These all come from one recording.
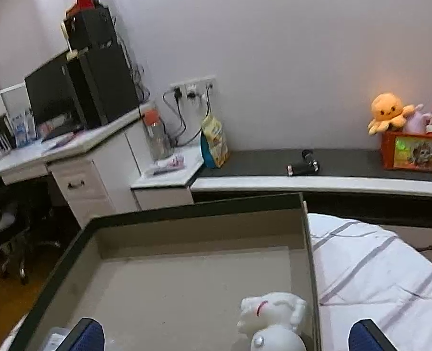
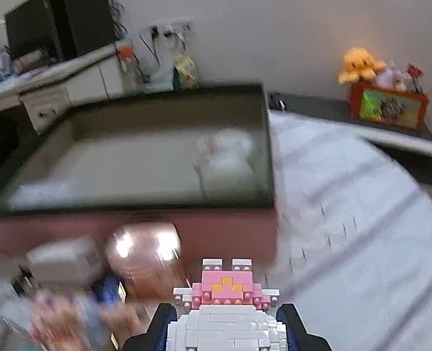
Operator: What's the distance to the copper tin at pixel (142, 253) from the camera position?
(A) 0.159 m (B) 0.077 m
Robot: A
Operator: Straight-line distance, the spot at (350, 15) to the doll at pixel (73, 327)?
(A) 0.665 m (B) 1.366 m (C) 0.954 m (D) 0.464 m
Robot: B
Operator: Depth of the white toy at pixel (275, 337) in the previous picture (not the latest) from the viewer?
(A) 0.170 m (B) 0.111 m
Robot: A
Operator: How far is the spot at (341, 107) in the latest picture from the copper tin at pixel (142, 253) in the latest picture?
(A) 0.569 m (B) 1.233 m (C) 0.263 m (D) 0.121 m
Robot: B
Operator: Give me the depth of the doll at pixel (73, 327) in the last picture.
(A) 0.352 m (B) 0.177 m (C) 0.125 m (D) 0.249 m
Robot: C
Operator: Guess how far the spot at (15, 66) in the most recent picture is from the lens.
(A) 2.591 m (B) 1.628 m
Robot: B
